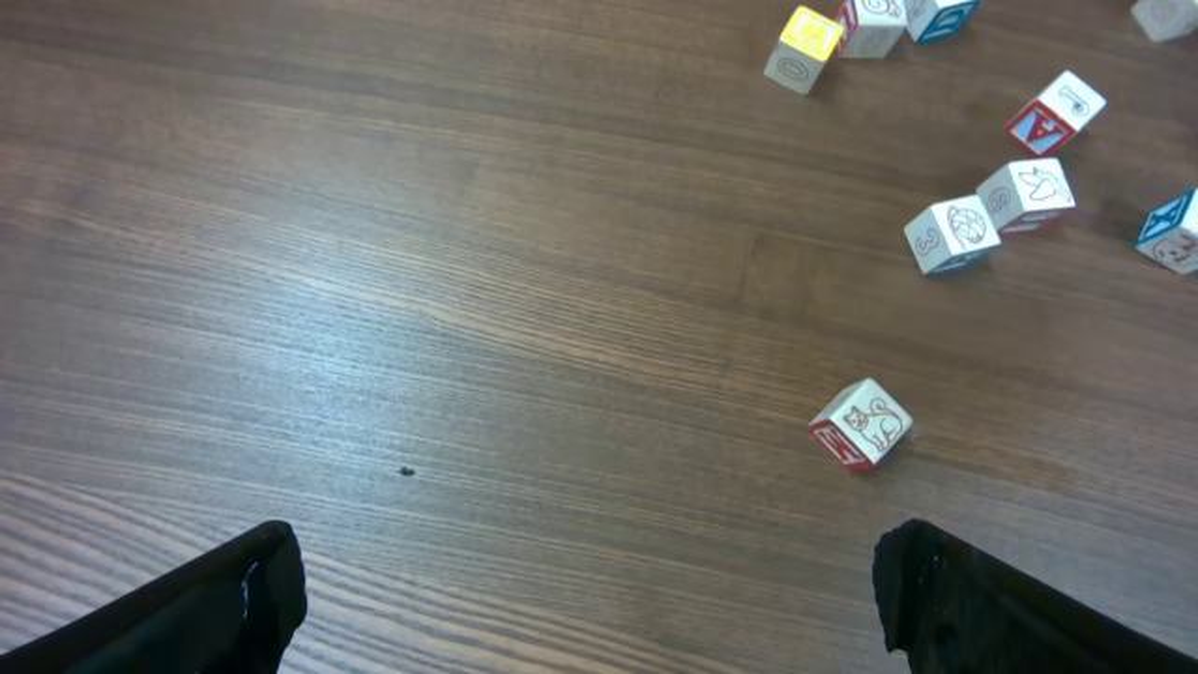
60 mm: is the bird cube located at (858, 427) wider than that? nope
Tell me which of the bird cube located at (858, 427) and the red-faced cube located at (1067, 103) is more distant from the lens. red-faced cube
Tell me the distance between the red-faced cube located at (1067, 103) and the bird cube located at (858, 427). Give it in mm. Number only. 235
